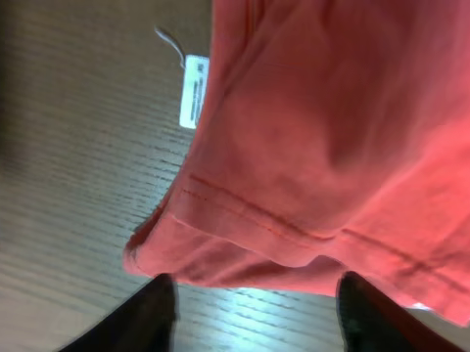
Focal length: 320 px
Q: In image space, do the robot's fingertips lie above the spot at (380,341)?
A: yes
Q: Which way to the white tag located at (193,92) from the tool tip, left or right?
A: left
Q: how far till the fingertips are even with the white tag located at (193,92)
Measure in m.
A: 0.075
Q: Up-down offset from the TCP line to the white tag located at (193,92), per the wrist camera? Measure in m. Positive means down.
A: -0.043
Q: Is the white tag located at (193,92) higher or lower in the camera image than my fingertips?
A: higher
